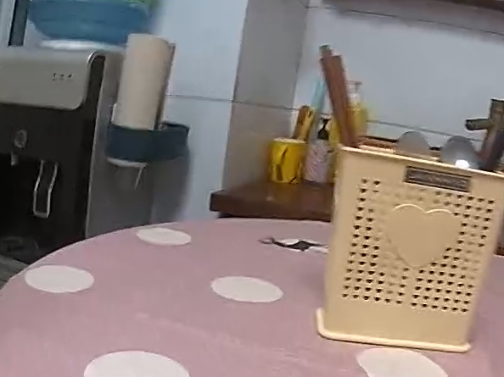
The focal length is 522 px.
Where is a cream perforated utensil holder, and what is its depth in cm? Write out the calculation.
Location: (416, 255)
Edges: (329, 238), (488, 271)
Size in pixels = √((488 − 329)² + (271 − 238)²) = 162 px
Real size ≈ 13.3 cm
Depth = focal length × real size / size in pixels = 522 × 13.3 / 162 = 42.9 cm
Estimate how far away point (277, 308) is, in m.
0.467
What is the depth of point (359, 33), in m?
1.308
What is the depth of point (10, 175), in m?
0.884
